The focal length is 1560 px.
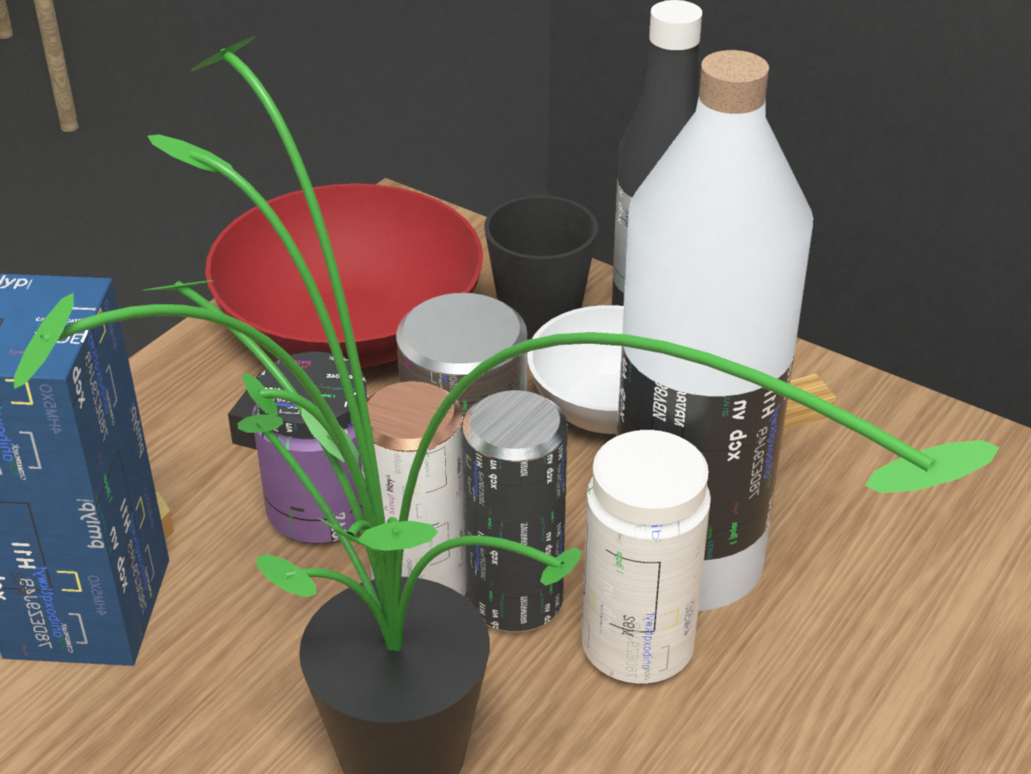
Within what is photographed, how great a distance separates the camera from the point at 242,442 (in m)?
0.965

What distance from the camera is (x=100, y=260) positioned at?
2274 mm

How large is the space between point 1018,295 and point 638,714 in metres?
0.586

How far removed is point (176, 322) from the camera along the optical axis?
2.157 metres

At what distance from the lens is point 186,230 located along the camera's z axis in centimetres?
233.4

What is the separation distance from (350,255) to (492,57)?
1725 millimetres

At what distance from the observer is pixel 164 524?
0.898 m

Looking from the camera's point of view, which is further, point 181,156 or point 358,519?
point 358,519

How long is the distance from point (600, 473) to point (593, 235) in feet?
0.946

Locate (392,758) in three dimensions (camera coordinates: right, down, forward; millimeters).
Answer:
(-58, 174, 728)

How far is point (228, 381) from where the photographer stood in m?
1.017

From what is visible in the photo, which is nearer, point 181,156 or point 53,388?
point 181,156

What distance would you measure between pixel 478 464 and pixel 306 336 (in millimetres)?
306

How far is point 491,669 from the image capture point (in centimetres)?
83.0

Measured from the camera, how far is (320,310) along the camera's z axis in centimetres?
62.0

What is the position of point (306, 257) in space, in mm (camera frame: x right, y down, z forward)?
(-147, -91, 1095)

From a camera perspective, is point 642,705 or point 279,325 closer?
point 642,705
